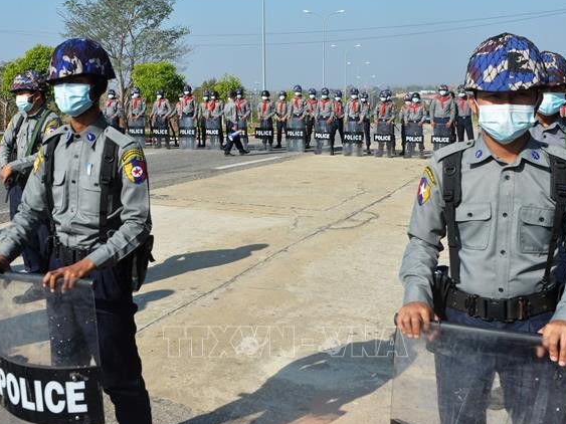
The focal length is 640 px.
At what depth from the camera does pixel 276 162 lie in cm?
1557

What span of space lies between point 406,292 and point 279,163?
525 inches

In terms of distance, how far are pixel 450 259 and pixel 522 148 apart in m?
0.45

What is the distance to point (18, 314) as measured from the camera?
2.32m

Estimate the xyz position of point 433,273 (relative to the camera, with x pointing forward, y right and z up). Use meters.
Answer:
(2.25, 0.53, -0.22)

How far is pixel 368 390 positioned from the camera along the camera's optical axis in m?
3.65

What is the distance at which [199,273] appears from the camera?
19.5ft

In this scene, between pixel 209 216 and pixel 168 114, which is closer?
pixel 209 216

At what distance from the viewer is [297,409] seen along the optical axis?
3.43 m

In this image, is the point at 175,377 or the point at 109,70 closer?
the point at 109,70

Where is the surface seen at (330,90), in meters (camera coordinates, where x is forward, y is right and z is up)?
(18.49, 1.36, 3.49)

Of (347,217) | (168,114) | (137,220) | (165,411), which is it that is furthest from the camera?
(168,114)

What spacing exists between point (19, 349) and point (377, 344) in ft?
8.47

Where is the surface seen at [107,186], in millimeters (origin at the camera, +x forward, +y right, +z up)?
(2642, -723, 105)

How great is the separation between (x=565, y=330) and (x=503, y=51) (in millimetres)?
904

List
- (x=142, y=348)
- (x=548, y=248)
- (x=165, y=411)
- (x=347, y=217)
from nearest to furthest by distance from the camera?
(x=548, y=248), (x=165, y=411), (x=142, y=348), (x=347, y=217)

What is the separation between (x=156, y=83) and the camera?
27.0 meters

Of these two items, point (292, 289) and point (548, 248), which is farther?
point (292, 289)

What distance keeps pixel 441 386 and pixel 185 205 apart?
25.0 ft

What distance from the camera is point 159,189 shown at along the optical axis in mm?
10750

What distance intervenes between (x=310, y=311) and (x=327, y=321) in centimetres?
22

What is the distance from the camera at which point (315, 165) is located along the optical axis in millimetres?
14897

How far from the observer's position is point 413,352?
1944 mm
